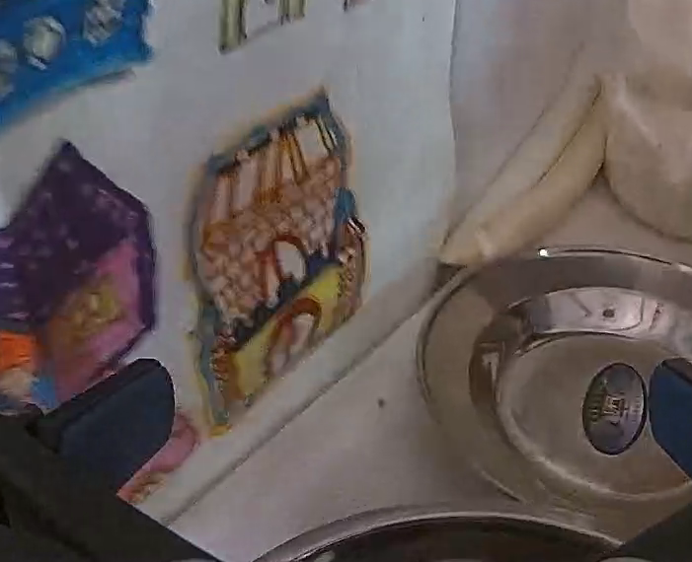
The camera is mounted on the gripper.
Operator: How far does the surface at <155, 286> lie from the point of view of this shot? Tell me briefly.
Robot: Estimated at 20.2 centimetres.
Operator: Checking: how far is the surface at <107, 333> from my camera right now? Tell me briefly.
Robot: 19.4 centimetres, roughly.
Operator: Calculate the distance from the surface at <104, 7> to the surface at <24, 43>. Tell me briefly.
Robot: approx 2.2 centimetres
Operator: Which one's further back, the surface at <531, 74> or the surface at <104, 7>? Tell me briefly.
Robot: I'd go with the surface at <531, 74>.
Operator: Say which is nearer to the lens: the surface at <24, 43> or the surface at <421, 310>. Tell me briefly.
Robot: Looks like the surface at <24, 43>.
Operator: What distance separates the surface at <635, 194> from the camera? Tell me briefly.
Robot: Looks like 35.1 centimetres.
